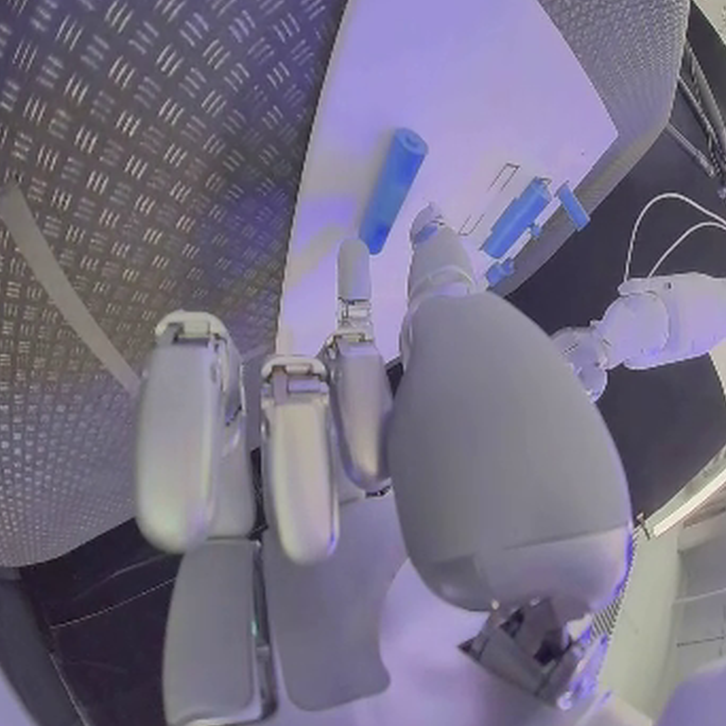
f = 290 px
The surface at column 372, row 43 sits 7.1 centimetres from the camera.
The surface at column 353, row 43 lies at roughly 7.0 centimetres from the camera.
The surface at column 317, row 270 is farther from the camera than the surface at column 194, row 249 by 5.0 centimetres.
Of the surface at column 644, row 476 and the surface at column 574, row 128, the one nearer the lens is the surface at column 574, row 128.
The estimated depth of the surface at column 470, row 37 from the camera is 7.7 centimetres.
